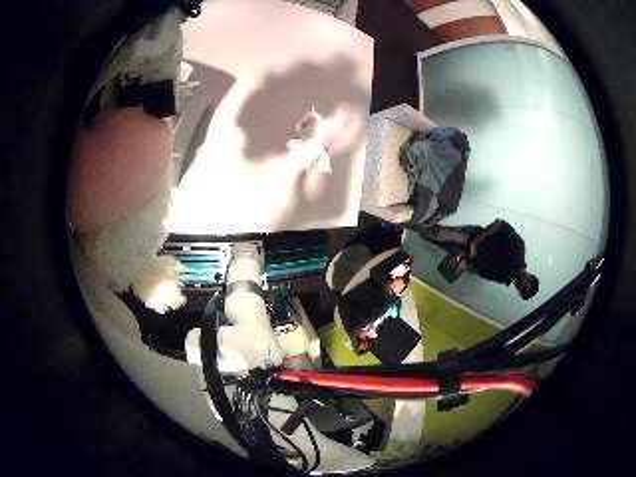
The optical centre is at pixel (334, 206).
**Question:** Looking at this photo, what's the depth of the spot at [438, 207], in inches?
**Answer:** About 43.7in.

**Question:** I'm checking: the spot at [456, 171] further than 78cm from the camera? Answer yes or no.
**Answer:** yes

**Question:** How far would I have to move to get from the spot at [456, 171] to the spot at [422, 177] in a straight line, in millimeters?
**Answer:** Approximately 303mm.

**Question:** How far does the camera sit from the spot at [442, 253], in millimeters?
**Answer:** Approximately 1616mm.

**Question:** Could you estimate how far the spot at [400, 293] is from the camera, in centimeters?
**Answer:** About 120.7cm from the camera.

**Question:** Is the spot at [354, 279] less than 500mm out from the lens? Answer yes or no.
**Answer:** no

